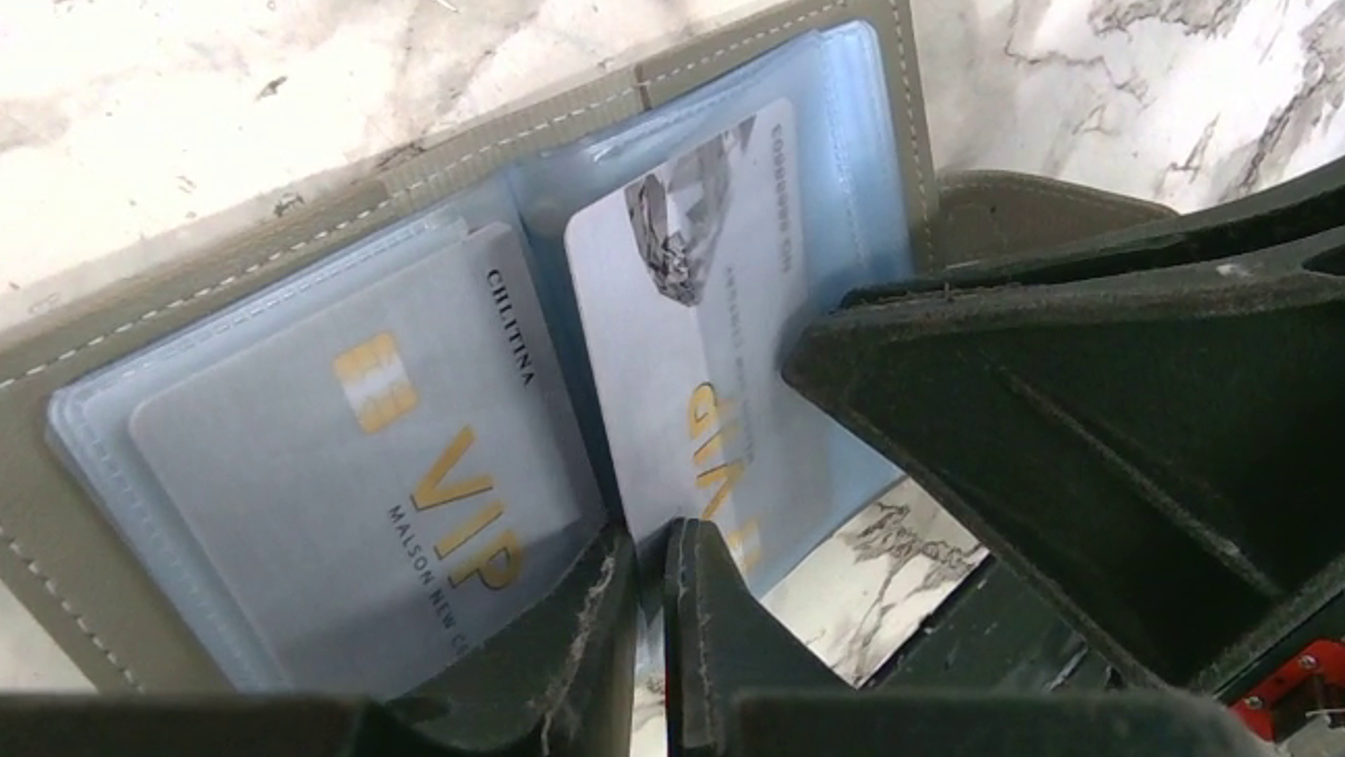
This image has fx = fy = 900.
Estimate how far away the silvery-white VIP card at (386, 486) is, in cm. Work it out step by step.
True size ≈ 5.2 cm
Endpoints: (217, 574), (564, 395)
Size in the image = √((564 − 217)² + (574 − 395)²) = 390 px
Distance = focal length × true size / size in the image = 900 × 5.2 / 390 = 12.0 cm
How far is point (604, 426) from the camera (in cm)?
13.4
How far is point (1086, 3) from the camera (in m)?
0.202
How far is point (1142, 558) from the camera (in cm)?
13.0
